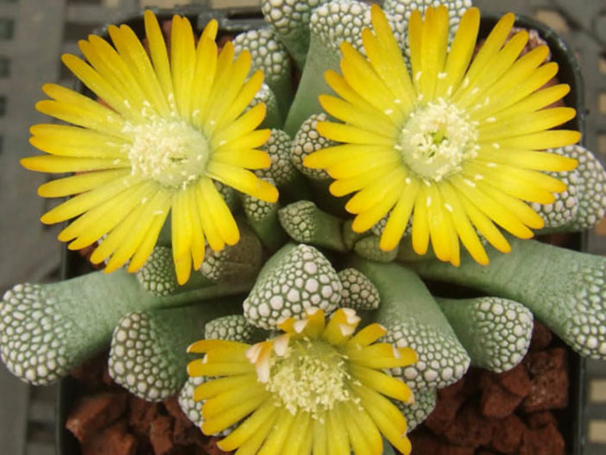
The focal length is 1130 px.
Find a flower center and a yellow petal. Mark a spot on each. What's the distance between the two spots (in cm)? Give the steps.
Flower center: at (167, 151), depth ≈ 13.0 cm
Yellow petal: at (182, 63), depth ≈ 12.9 cm
Offset across the image ≈ 1.0 cm
Depth offset = 13.0 - 12.9 = 0.1 cm
Distance = √(offset across the image² + depth offset²) = √(1.0² + 0.1²) = 1.0 cm
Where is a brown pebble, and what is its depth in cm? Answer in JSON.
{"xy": [95, 413], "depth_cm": 15.9}
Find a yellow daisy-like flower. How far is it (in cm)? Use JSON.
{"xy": [444, 135], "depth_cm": 13.3}
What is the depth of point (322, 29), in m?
0.136
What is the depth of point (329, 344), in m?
0.126
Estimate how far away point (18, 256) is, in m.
0.180
